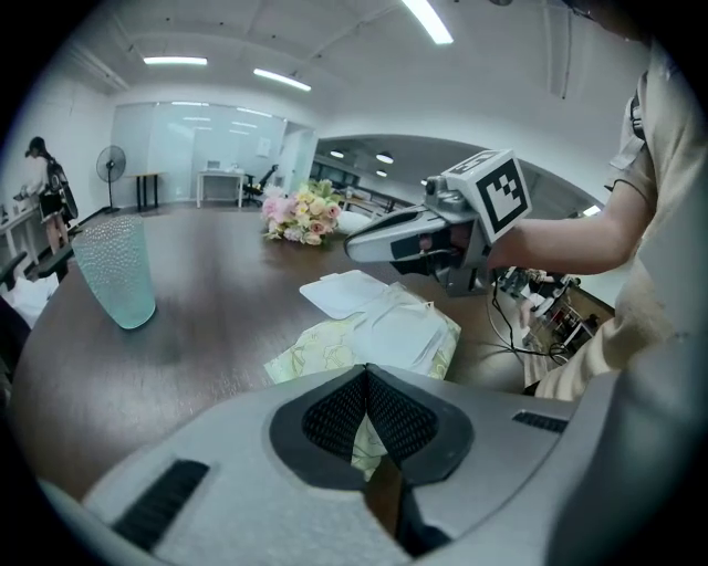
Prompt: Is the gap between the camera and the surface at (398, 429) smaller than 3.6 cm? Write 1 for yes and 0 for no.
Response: 0

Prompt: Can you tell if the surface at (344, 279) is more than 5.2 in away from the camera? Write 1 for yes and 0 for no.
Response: 1

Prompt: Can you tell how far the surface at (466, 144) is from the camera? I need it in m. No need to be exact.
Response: 1.73

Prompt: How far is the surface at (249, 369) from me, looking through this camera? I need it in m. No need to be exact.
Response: 0.12

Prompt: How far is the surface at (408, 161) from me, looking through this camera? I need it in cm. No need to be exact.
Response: 367

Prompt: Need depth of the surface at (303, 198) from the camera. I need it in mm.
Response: 353

